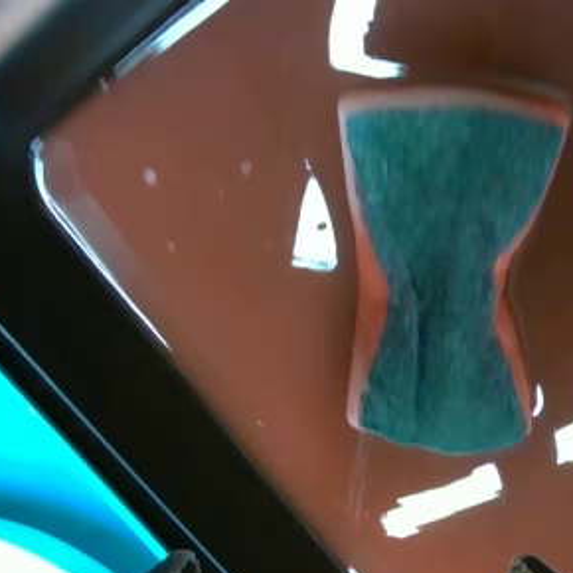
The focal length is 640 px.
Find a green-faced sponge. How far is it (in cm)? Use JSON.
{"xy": [445, 297], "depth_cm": 15.6}
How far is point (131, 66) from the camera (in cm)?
17.1
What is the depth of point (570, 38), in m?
0.156
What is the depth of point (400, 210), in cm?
15.0
